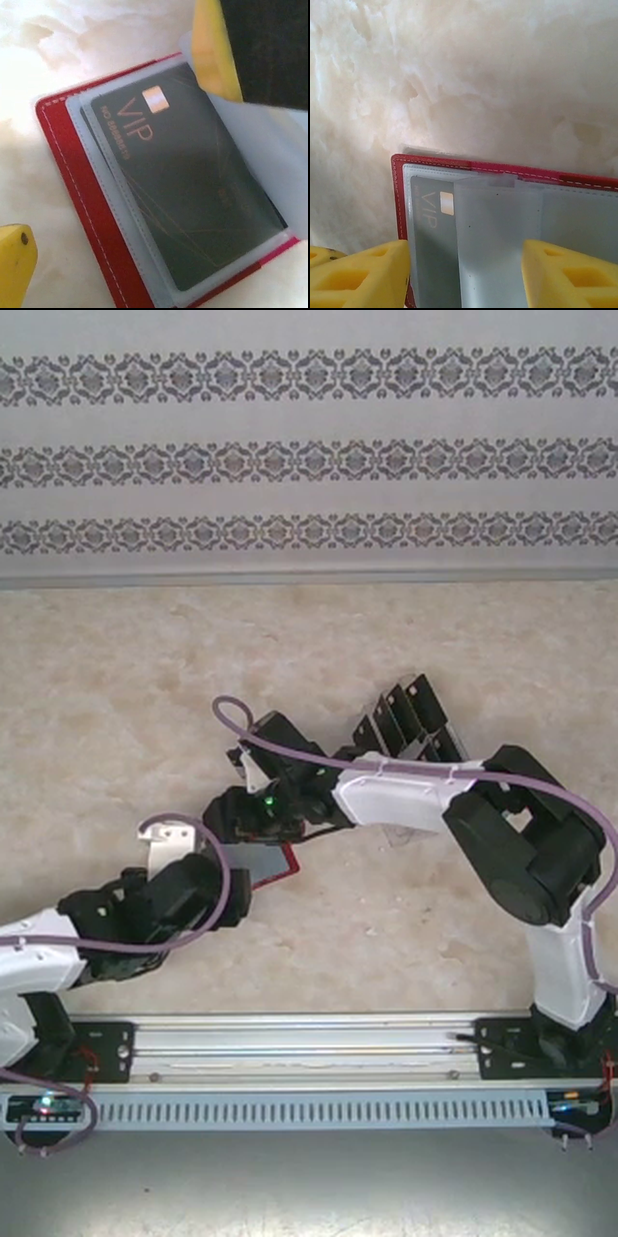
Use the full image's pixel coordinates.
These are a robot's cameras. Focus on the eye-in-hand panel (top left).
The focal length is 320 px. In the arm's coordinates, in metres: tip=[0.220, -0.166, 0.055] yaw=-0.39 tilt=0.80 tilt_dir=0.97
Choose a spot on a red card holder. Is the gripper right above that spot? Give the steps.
Red card holder: pixel (70, 173)
Going straight down, the gripper lands at: (174, 239)
Gap right in the picture ≈ -0.044 m
Gap up in the picture ≈ 0.026 m
Picture right, in the arm's axes = (cos(yaw), sin(yaw)) = (cos(-0.39), sin(-0.39)) = (0.925, -0.380)
Picture up, in the arm's axes = (-sin(yaw), cos(yaw)) = (0.380, 0.925)
Move = gap right × picture right + gap up × picture up = -0.044 × (0.925, -0.380) + 0.026 × (0.380, 0.925) = (-0.031, 0.041) m
Target = tip + move = (0.220, -0.166) + (-0.031, 0.041) = (0.189, -0.125) m
Length of the move = √((-0.031)² + 0.041²) = 0.051 m
Lined up (within 0.02 m)? 0.051 ≥ 0.02, so no
